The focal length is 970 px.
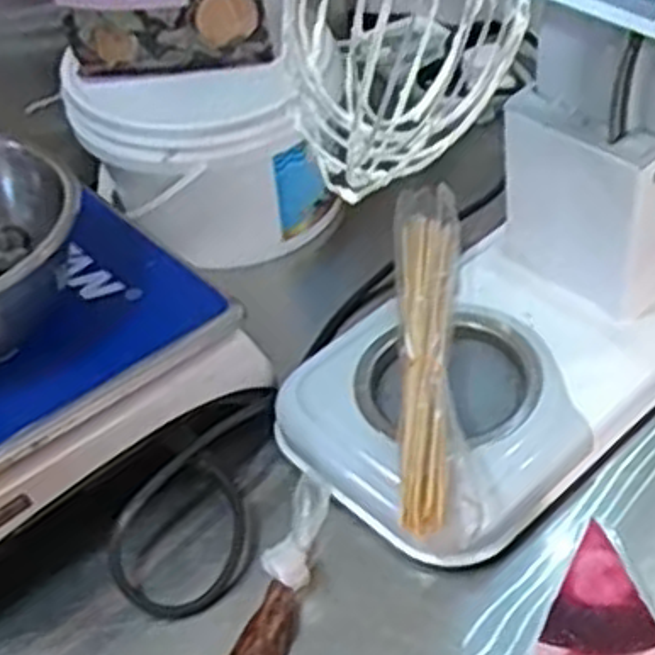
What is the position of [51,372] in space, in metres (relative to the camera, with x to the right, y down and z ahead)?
(-0.179, 0.032, 0.678)

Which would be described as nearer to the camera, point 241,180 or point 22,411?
point 22,411

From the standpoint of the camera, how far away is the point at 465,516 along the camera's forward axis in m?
0.614

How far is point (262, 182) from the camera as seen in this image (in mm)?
860

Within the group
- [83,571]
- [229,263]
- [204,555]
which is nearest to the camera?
[83,571]

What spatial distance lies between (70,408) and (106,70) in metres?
0.331

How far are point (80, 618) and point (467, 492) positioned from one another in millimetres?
290

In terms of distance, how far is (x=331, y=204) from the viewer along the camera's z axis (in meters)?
0.929

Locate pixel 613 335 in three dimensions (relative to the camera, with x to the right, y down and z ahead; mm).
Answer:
(223, 6, 737)

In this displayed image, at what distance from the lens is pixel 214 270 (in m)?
0.927

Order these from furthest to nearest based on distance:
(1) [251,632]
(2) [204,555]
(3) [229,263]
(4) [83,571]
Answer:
(3) [229,263]
(2) [204,555]
(4) [83,571]
(1) [251,632]

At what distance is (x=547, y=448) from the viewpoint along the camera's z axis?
0.673 metres

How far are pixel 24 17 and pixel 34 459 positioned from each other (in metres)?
0.477

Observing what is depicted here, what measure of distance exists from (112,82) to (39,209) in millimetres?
190

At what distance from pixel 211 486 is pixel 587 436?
0.283 metres

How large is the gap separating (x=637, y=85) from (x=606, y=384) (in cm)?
21.4

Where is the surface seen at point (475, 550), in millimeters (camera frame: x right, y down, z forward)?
(102, 153, 648)

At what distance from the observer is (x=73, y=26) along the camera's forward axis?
835 millimetres

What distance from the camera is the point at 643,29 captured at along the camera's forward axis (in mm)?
598

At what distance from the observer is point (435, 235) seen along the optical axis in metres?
0.795

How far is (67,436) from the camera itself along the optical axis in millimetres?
667

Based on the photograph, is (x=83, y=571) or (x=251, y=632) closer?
(x=251, y=632)
